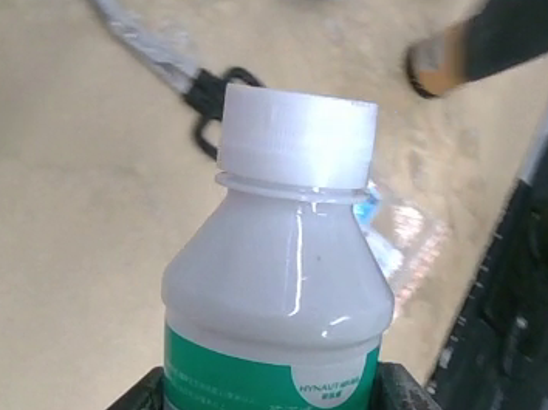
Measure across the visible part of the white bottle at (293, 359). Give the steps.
Real span ~ 3.8 cm
Opposite edges: (167, 342), (373, 370)
Span in the image = sqrt((373 - 167)**2 + (370 - 342)**2) = 208 px
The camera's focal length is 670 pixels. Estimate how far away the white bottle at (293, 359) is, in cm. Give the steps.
Distance = focal length * real span / span in the image = 670 * 3.8 / 208 = 12.2 cm
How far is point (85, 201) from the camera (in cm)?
35.3
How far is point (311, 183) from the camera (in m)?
0.114
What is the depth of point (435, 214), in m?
0.506
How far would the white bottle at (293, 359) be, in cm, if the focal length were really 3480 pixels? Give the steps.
Distance = focal length * real span / span in the image = 3480 * 3.8 / 208 = 63.6 cm
